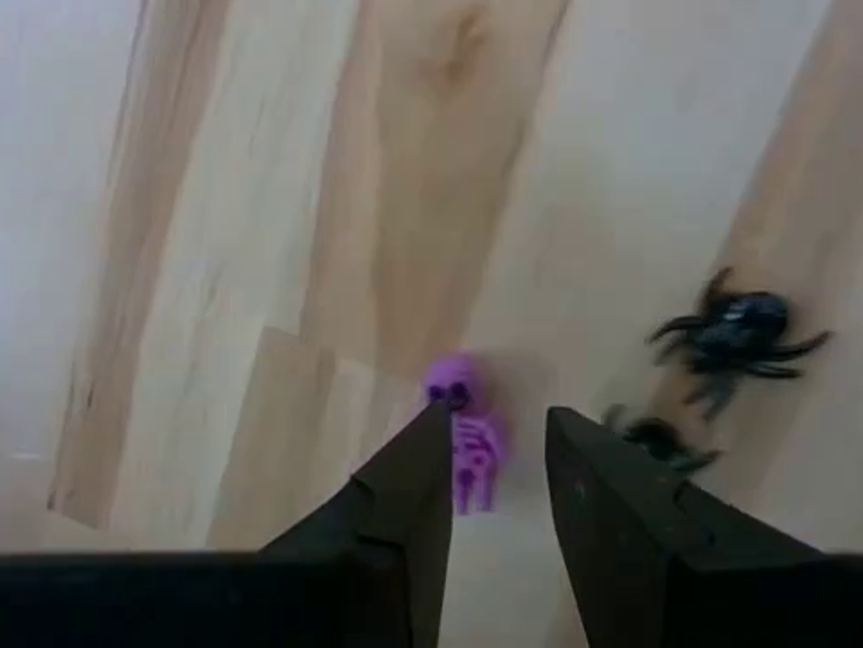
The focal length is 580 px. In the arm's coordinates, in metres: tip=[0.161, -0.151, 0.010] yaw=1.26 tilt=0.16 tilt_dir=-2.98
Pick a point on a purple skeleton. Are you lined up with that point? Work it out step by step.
Purple skeleton: pixel (468, 432)
Spot straight below the gripper: (500, 394)
Error right in the picture ≈ -0.007 m
Error up in the picture ≈ -0.008 m
Picture right, in the arm's axes = (cos(yaw), sin(yaw)) = (cos(1.26), sin(1.26)) = (0.306, 0.952)
Picture up, in the arm's axes = (-sin(yaw), cos(yaw)) = (-0.952, 0.306)
Move = error right × picture right + error up × picture up = -0.007 × (0.306, 0.952) + (-0.008) × (-0.952, 0.306) = (0.005, -0.009) m
Goal = tip + move = (0.161, -0.151) + (0.005, -0.009) = (0.166, -0.160) m
Distance to move = √(0.005² + (-0.009)²) = 0.010 m
Lined up (within 0.02 m)? 0.010 < 0.02, so yes
